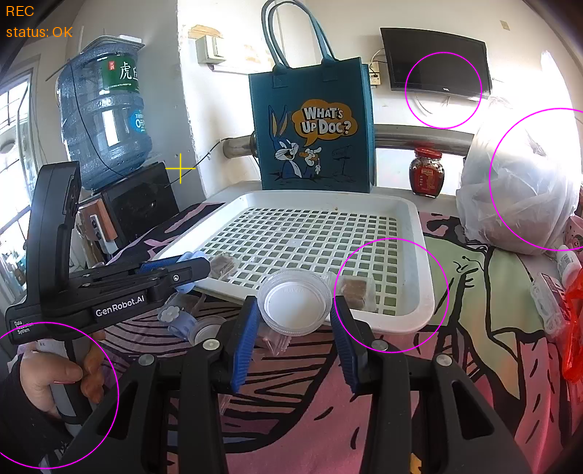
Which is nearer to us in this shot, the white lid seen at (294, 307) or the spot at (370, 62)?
white lid seen at (294, 307)
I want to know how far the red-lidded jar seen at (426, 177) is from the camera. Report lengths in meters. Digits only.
0.397
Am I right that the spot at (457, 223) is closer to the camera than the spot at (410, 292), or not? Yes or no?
no
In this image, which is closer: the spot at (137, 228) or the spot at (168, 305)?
spot at (168, 305)
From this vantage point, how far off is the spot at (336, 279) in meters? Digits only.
0.199
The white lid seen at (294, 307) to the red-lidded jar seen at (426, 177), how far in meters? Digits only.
0.429
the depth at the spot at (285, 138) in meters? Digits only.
0.460
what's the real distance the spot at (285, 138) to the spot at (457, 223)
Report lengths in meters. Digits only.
0.387
